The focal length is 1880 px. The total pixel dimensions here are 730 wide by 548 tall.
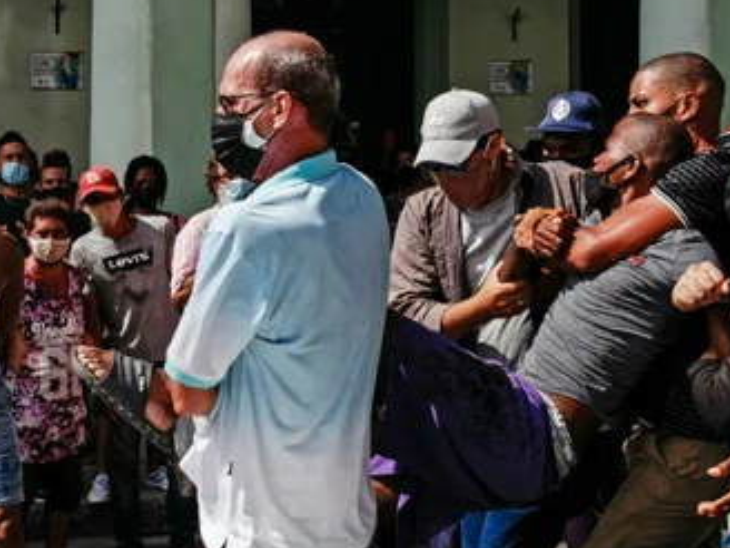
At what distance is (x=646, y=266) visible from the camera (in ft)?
14.0

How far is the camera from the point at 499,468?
397 cm

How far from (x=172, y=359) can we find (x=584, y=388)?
104cm

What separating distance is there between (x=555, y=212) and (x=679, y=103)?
34.5 inches

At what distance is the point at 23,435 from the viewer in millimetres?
7731

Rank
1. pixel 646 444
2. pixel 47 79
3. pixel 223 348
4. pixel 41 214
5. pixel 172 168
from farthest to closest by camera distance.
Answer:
1. pixel 47 79
2. pixel 172 168
3. pixel 41 214
4. pixel 646 444
5. pixel 223 348

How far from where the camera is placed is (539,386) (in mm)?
4325

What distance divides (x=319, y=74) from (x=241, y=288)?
20.3 inches

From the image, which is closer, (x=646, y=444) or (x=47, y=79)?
(x=646, y=444)

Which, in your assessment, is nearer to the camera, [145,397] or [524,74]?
[145,397]

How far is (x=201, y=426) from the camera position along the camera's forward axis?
380 cm

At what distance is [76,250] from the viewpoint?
847 centimetres

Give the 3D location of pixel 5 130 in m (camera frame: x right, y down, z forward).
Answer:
(-2.67, -1.07, 14.16)

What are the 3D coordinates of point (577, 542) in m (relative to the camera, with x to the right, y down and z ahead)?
(0.58, 0.73, 5.12)

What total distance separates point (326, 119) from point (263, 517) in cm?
82

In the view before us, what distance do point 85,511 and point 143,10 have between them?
355 cm

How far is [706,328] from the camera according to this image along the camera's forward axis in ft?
14.0

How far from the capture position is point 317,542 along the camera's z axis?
12.4ft

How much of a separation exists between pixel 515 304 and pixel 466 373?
2.11ft

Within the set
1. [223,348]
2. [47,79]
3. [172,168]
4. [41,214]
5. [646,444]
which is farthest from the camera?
[47,79]

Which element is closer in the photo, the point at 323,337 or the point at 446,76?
the point at 323,337

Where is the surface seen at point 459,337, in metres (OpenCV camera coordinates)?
(0.25, 0.17, 5.02)

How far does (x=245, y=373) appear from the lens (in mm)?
3730
